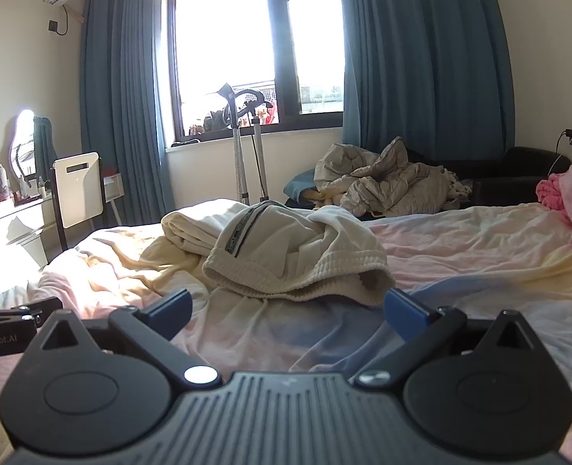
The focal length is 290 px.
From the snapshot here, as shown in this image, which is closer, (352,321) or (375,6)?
(352,321)

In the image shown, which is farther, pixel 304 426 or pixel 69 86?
pixel 69 86

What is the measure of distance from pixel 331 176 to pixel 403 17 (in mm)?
1134

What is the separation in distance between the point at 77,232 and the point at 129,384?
1.96 meters

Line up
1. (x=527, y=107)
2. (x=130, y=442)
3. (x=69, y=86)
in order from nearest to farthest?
(x=130, y=442)
(x=527, y=107)
(x=69, y=86)

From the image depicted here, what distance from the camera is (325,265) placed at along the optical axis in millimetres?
408

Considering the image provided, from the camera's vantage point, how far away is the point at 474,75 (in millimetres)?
1403

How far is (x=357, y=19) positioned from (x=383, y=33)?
0.17 m

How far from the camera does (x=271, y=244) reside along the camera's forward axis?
1.565 feet

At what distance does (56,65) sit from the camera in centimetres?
130.6

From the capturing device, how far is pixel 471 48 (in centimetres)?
133.8

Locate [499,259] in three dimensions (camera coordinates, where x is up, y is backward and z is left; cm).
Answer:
(-5.8, -46.9, -42.1)

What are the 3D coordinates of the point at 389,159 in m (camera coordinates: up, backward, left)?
(0.333, -1.272, -0.479)

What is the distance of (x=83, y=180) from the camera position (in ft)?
4.00

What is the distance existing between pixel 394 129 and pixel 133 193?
5.727ft

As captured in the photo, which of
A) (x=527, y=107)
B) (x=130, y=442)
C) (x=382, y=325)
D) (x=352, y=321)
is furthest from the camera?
(x=527, y=107)

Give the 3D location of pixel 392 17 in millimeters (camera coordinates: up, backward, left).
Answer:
(1265, -1324, -633)

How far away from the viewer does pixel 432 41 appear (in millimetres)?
1370

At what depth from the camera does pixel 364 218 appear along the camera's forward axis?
4.086 ft

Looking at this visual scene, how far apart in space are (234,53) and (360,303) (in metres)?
1.94

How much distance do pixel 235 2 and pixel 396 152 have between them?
1.55 meters

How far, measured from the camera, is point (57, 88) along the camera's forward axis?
1377mm

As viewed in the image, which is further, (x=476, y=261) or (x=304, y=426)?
(x=476, y=261)
